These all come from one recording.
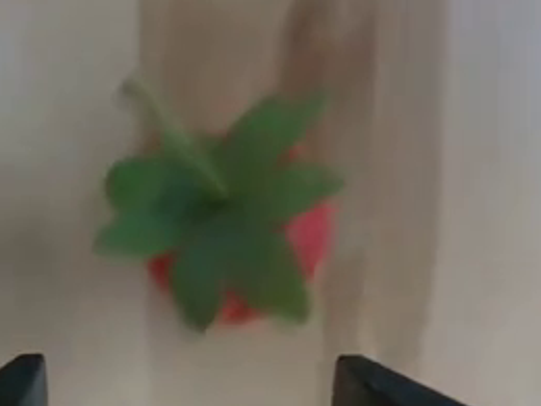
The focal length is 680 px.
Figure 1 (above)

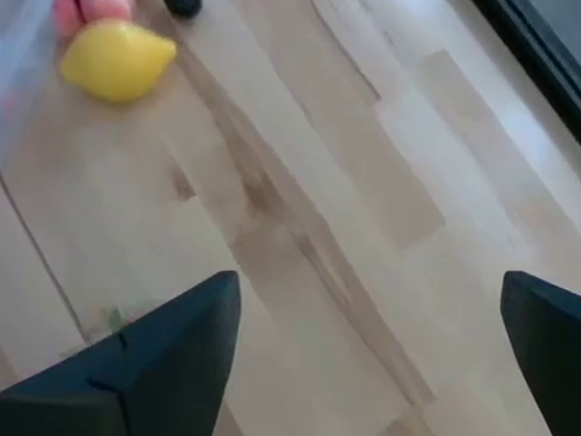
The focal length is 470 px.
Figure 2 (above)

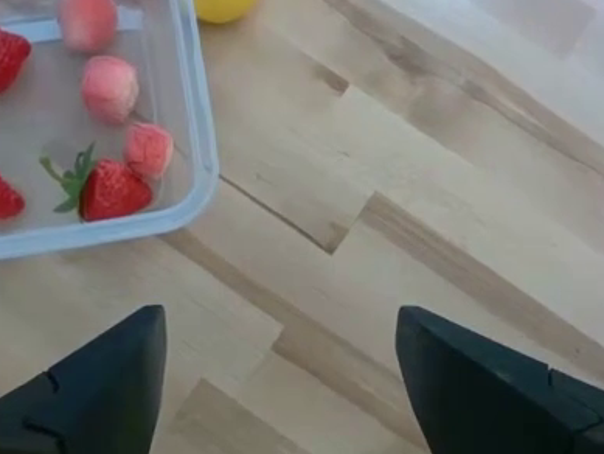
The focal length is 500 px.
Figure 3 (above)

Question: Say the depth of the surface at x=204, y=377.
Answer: It's 24.2 cm away.

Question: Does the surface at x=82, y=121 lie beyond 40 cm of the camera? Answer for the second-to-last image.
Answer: No

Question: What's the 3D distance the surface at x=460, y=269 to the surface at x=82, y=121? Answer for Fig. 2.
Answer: 25.0 cm

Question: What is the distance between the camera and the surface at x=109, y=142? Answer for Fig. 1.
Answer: That's 11.9 cm.

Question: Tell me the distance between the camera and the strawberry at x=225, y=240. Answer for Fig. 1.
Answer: It's roughly 12.7 cm from the lens.

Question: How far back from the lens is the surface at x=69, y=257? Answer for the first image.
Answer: The depth is 12.1 cm.

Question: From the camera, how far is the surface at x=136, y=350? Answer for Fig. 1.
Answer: Close to 12.8 cm.

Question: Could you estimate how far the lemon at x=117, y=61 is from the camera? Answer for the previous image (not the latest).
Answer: Depth: 26.9 cm.

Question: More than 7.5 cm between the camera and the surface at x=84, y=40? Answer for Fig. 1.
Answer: Yes

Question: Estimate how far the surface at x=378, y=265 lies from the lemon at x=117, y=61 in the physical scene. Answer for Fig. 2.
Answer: About 19.1 cm.

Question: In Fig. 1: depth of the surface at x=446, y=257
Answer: About 14.5 cm from the camera.

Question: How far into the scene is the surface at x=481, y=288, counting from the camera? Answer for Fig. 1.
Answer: Maybe 15.0 cm.

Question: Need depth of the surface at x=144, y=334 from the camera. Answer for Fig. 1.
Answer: Somewhere near 12.8 cm.

